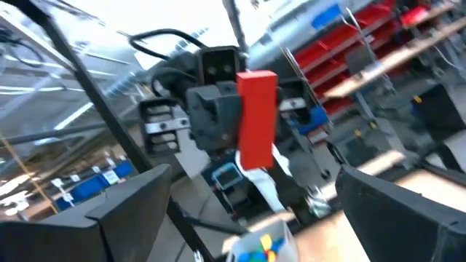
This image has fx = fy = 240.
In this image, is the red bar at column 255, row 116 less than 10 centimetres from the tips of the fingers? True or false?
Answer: true
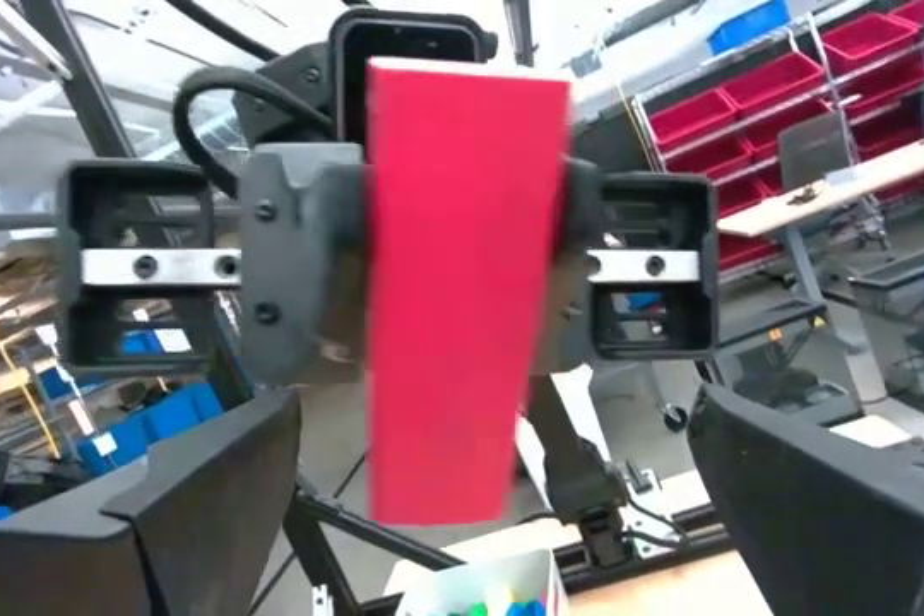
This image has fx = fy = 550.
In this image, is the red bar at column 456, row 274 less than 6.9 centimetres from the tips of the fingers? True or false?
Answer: true
